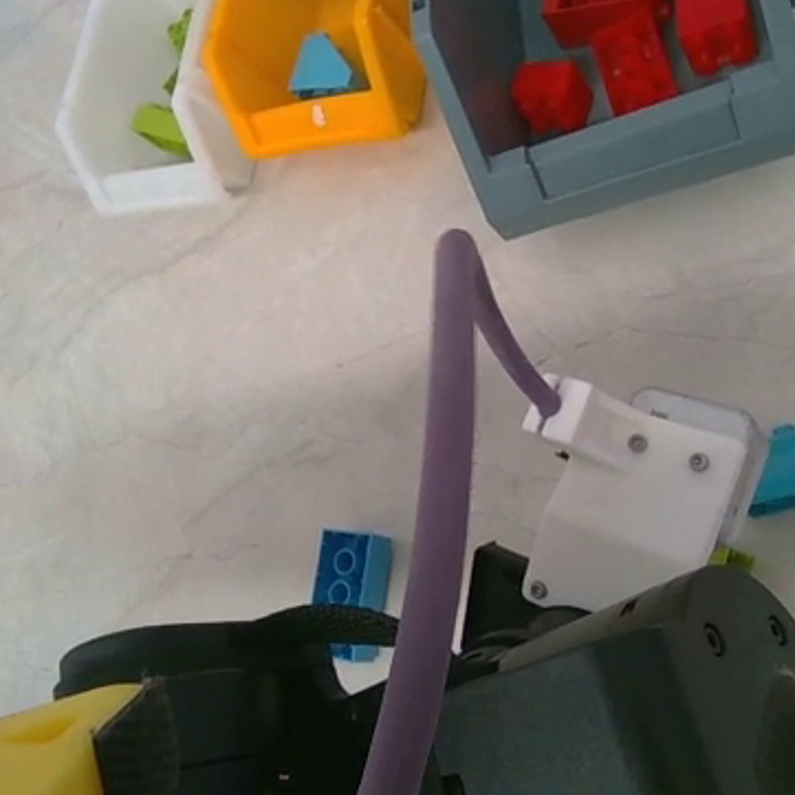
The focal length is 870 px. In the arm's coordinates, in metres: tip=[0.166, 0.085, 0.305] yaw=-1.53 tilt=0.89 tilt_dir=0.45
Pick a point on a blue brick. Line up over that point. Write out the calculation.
Blue brick: pixel (791, 485)
Going straight down, the gripper lands at: (618, 713)
Offset right in the image ≈ 0.012 m
Offset up in the image ≈ 0.080 m
Image right, in the arm's axes = (cos(yaw), sin(yaw)) = (cos(-1.53), sin(-1.53)) = (0.041, -0.999)
Image up, in the arm's axes = (-sin(yaw), cos(yaw)) = (0.999, 0.041)
Move = offset right × image right + offset up × image up = 0.012 × (0.041, -0.999) + 0.080 × (0.999, 0.041) = (0.080, -0.009) m
Target = tip + move = (0.166, 0.085) + (0.080, -0.009) = (0.246, 0.076) m
Length of the move = √(0.080² + (-0.009)²) = 0.081 m
Lined up before the move (within 0.02 m)? 0.081 ≥ 0.02, so no
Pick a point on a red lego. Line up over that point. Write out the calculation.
Red lego: pixel (716, 34)
Going straight down, the gripper lands at: (618, 713)
Offset right in the image ≈ 0.009 m
Offset up in the image ≈ 0.297 m
Image right, in the arm's axes = (cos(yaw), sin(yaw)) = (cos(-1.53), sin(-1.53)) = (0.041, -0.999)
Image up, in the arm's axes = (-sin(yaw), cos(yaw)) = (0.999, 0.041)
Move = offset right × image right + offset up × image up = 0.009 × (0.041, -0.999) + 0.297 × (0.999, 0.041) = (0.297, 0.003) m
Target = tip + move = (0.166, 0.085) + (0.297, 0.003) = (0.463, 0.088) m
Length of the move = √(0.297² + 0.003²) = 0.297 m
Lined up before the move (within 0.02 m)? 0.297 ≥ 0.02, so no
